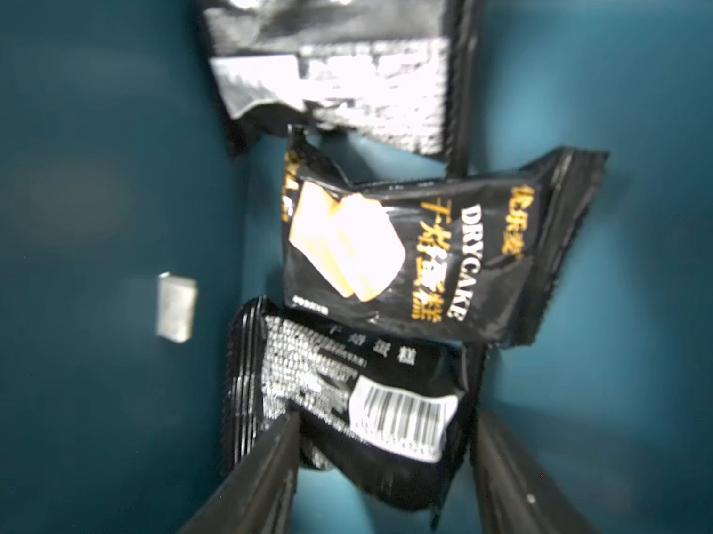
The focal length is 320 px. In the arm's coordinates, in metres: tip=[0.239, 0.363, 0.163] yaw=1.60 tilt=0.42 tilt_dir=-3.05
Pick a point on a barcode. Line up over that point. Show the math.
Barcode: pixel (396, 418)
Going straight down, the gripper lands at: (380, 434)
Error right in the picture ~ 0.004 m
Error up in the picture ~ 0.010 m
Picture right, in the arm's axes = (cos(yaw), sin(yaw)) = (cos(1.60), sin(1.60)) = (-0.029, 1.000)
Picture up, in the arm's axes = (-sin(yaw), cos(yaw)) = (-1.000, -0.029)
Move = error right * picture right + error up * picture up = 0.004 * (-0.029, 1.000) + 0.010 * (-1.000, -0.029) = (-0.010, 0.004) m
Goal = tip + move = (0.239, 0.363) + (-0.010, 0.004) = (0.229, 0.367) m
Length of the move = sqrt((-0.010)**2 + 0.004**2) = 0.011 m
Lined up to begin with (within 0.02 m)? 0.011 < 0.02, so yes
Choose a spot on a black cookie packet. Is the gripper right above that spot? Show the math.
Black cookie packet: pixel (434, 260)
Going straight down, the gripper lands at: (380, 434)
Error right in the picture ~ 0.013 m
Error up in the picture ~ 0.050 m
Picture right, in the arm's axes = (cos(yaw), sin(yaw)) = (cos(1.60), sin(1.60)) = (-0.029, 1.000)
Picture up, in the arm's axes = (-sin(yaw), cos(yaw)) = (-1.000, -0.029)
Move = error right * picture right + error up * picture up = 0.013 * (-0.029, 1.000) + 0.050 * (-1.000, -0.029) = (-0.050, 0.012) m
Goal = tip + move = (0.239, 0.363) + (-0.050, 0.012) = (0.189, 0.375) m
Length of the move = sqrt((-0.050)**2 + 0.012**2) = 0.051 m
Lined up (within 0.02 m)? 0.051 >= 0.02, so no
